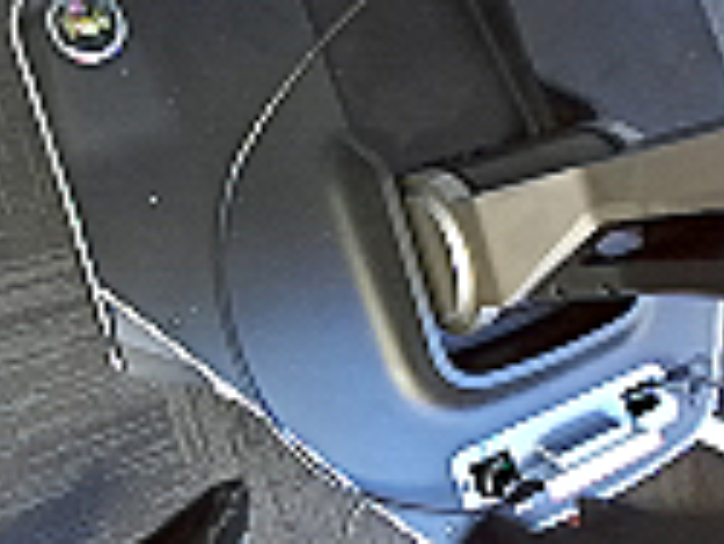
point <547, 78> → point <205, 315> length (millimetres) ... 378
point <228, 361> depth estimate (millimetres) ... 379
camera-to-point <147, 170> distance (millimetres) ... 379
